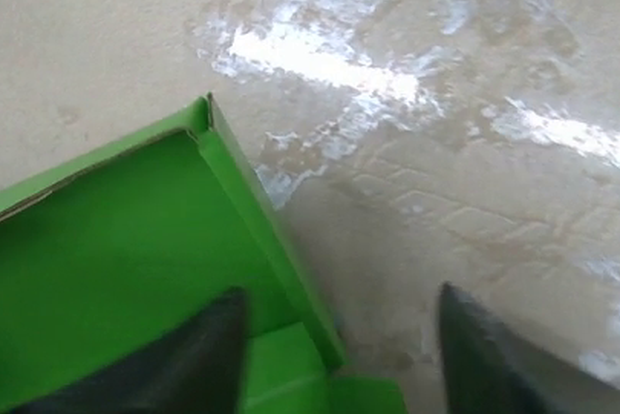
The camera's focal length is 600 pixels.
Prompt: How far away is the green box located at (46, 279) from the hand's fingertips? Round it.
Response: The straight-line distance between the gripper tips and the green box is 8 cm.

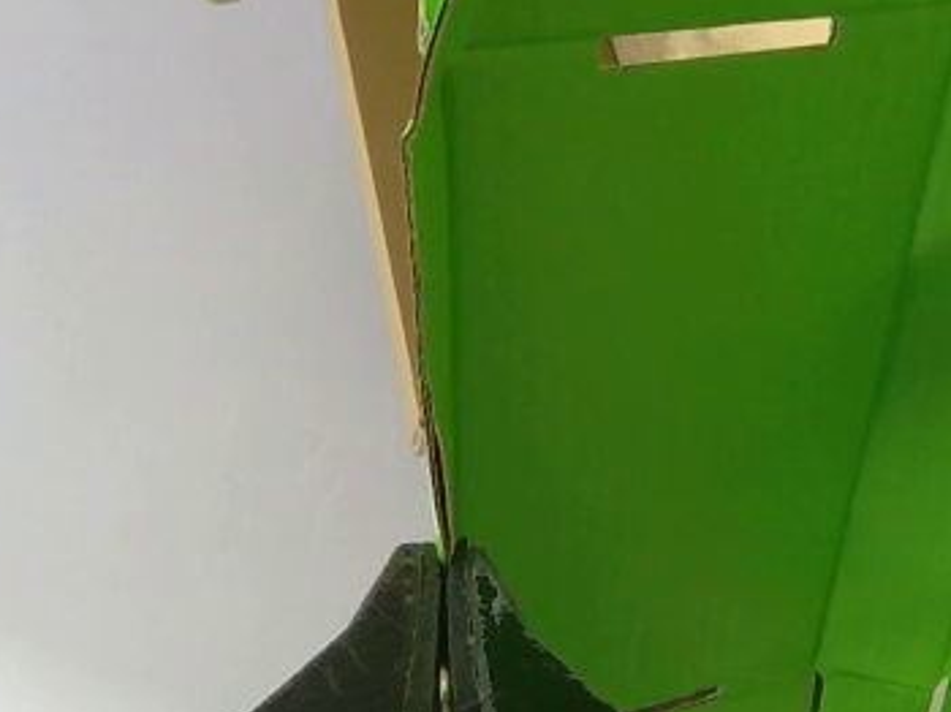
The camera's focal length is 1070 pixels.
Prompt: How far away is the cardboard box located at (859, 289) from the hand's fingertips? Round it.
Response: The straight-line distance between the gripper tips and the cardboard box located at (859, 289) is 8 cm.

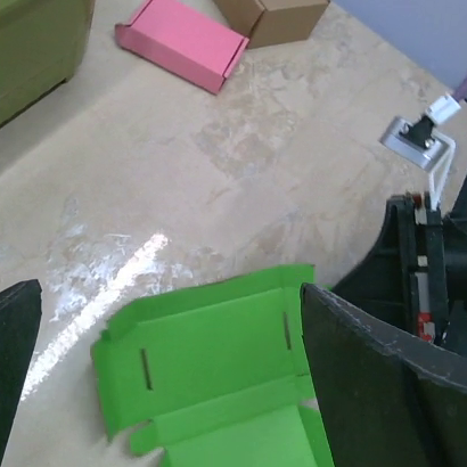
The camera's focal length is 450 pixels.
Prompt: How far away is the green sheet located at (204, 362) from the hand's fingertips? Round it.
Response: The straight-line distance between the gripper tips and the green sheet located at (204, 362) is 23 cm.

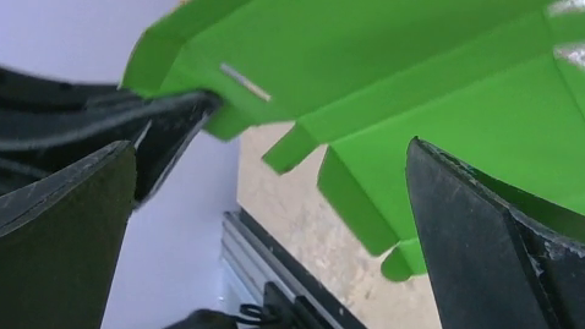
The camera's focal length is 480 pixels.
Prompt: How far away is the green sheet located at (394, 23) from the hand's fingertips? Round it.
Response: The straight-line distance between the gripper tips and the green sheet is 8 cm.

